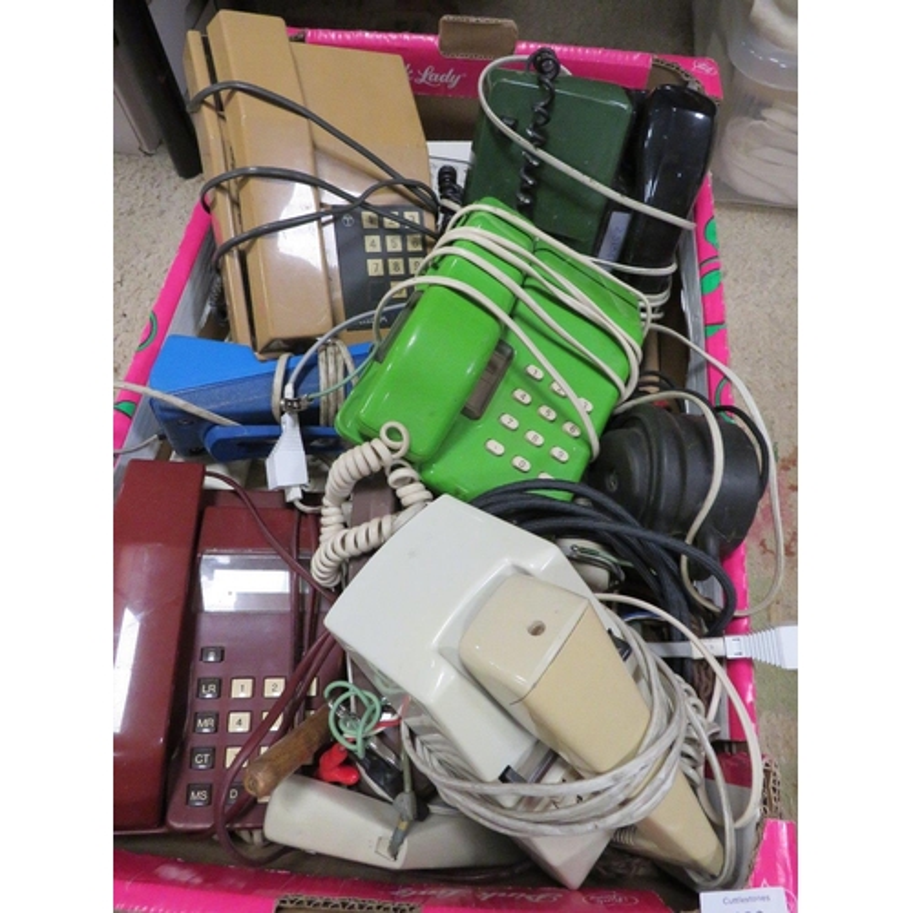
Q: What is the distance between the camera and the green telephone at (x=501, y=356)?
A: 60.7 cm
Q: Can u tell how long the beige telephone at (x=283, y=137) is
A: 21.6 cm
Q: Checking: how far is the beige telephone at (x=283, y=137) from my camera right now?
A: 66.7 cm
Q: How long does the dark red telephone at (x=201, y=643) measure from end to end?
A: 20.8 cm
